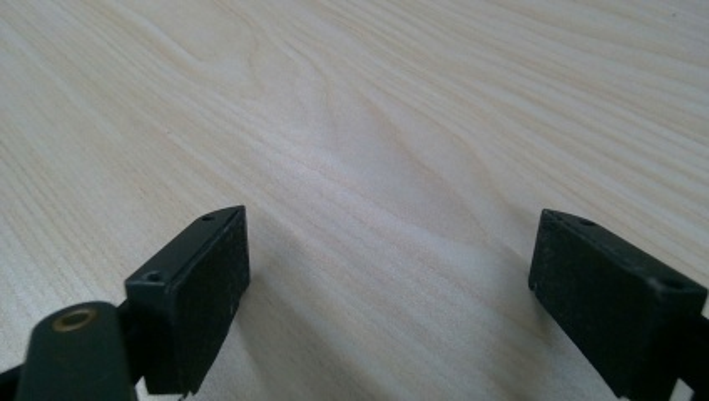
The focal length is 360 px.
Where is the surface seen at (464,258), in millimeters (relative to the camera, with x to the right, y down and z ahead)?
(32, 17, 106)

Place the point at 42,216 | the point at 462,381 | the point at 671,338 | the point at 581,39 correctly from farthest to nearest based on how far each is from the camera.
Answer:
the point at 581,39
the point at 42,216
the point at 462,381
the point at 671,338

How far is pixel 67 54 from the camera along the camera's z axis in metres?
0.148

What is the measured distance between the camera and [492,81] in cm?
14.1

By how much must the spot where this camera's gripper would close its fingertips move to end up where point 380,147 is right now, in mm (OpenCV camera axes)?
(0, -25, 13)

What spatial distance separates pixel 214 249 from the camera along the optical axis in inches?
2.82

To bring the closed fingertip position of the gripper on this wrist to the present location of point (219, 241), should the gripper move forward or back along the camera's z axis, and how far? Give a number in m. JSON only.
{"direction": "back", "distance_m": 0.039}

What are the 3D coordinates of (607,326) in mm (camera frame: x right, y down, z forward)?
(45, 23, 64)

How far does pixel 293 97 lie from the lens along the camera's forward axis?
0.137 m

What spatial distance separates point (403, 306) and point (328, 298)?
2.1cm

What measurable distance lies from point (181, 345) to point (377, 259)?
5.8 cm

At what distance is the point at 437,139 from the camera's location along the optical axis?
127 millimetres

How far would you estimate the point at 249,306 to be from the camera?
0.328ft

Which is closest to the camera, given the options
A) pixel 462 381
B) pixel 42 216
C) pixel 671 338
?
pixel 671 338

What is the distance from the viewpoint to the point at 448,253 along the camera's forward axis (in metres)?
0.107

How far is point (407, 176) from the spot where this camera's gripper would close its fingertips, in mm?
18

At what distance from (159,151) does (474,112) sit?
0.112 m

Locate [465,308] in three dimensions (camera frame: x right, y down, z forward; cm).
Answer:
(3.1, 3.0, 9.9)

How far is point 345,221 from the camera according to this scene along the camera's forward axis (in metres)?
0.112

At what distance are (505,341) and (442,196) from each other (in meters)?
0.045

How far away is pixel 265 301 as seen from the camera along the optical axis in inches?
3.96

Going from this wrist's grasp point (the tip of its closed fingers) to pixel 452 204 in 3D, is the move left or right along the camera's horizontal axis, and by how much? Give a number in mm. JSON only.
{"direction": "right", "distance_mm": 22}

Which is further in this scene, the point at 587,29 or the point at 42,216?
the point at 587,29

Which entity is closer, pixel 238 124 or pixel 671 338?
pixel 671 338

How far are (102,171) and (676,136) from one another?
0.651ft

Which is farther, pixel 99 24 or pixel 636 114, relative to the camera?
pixel 99 24
